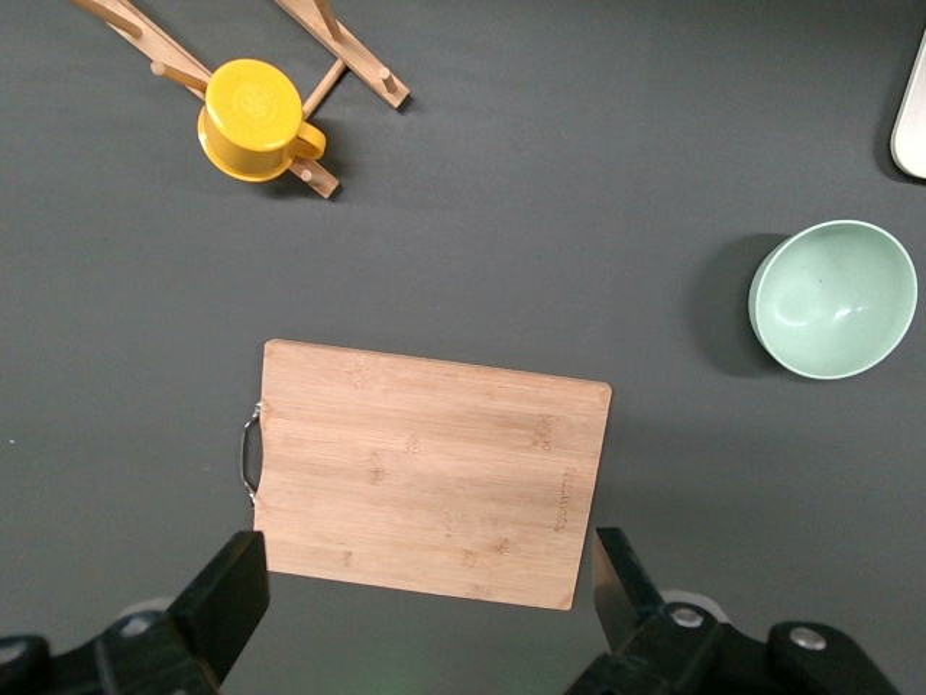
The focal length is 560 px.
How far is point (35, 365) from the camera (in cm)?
55.2
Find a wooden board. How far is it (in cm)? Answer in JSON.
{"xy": [415, 474], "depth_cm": 55.1}
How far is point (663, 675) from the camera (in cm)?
8.6
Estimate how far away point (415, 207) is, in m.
0.52
